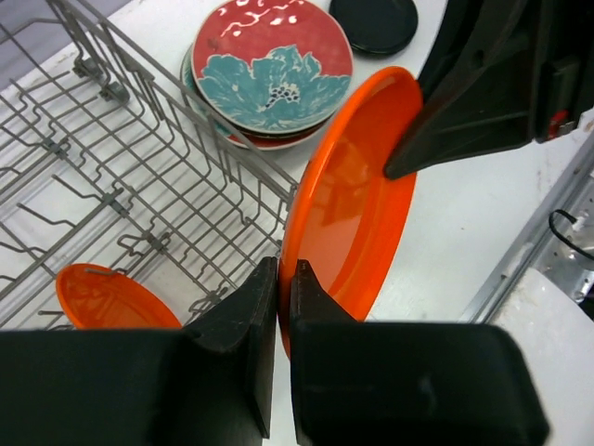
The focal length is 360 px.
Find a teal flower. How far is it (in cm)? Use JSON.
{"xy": [281, 93], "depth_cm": 48.3}
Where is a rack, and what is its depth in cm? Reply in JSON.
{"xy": [202, 214], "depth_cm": 49.5}
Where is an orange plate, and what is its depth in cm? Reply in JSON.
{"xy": [347, 218], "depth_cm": 21.5}
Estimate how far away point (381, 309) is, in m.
0.505
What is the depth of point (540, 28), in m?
0.146
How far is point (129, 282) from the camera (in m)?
0.425
